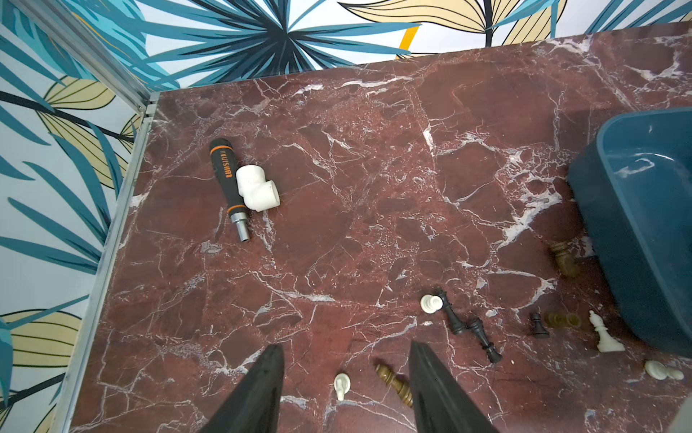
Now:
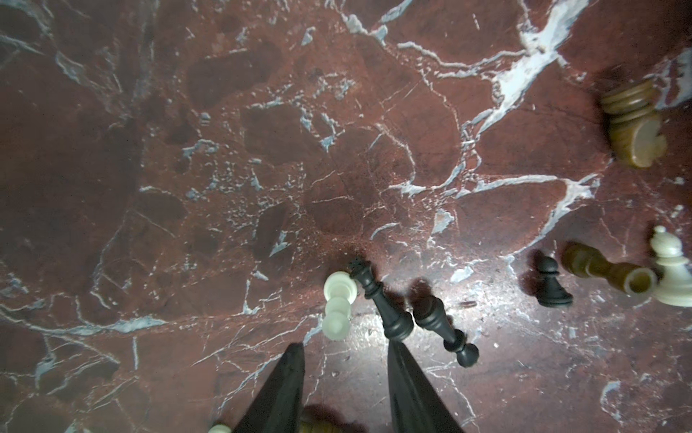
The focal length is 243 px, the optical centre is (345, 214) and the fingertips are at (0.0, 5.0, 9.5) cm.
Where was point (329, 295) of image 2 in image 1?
[424, 305]
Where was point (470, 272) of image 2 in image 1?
[496, 313]
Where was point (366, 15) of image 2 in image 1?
[451, 198]
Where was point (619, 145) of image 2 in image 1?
[560, 265]
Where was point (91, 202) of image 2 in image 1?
[322, 237]
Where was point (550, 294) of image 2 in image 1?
[539, 331]
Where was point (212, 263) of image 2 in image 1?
[367, 276]
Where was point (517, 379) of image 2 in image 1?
[527, 390]
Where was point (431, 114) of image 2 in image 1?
[476, 237]
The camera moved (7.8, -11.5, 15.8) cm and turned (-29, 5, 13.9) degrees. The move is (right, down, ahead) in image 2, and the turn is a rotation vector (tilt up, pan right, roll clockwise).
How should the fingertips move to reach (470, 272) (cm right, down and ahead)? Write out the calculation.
In image 1: (496, 313)
Lens distortion: small
Without the rotation = (496, 313) rotated by (29, -5, -13.9) degrees = (467, 151)
Parallax in y = 151 − 272 = -121 px
Pixels from centre = 151 − 214 = -63 px
Depth = (focal length × move down − pixels from centre × move ahead) / parallax = (243 × (-11.5) − (-63) × 15.8) / (-121) = (-2794.5 − (-995.4)) / (-121) = -1799.1 / (-121) = 14.9 cm
Right of the camera ≈ 7.7 cm
Down from the camera ≈ 3.3 cm
From the fingertips = (right, down, depth) − fingertips = (7.7, 3.3, 14.9) − (0.0, 5.0, 9.5) = (7.7, -1.7, 5.4) cm
Between the fingers? no
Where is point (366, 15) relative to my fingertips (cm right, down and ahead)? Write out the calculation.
In image 1: (451, 198)
Lens distortion: small
Without the rotation = (451, 198) rotated by (29, -5, -13.9) degrees = (421, 32)
Parallax in x = 421 − 366 = 55 px
Pixels from centre = 421 − 345 = 76 px
Depth = (focal length × move right − pixels from centre × move ahead) / parallax = (243 × 7.8 − 76 × 15.8) / 55 = (1895.4 − 1200.8) / 55 = 694.6 / 55 = 12.6 cm
Right of the camera ≈ 1.1 cm
Down from the camera ≈ -9.7 cm
From the fingertips = (right, down, depth) − fingertips = (1.1, -9.7, 12.6) − (0.0, 5.0, 9.5) = (1.1, -14.7, 3.1) cm
Between the fingers? no
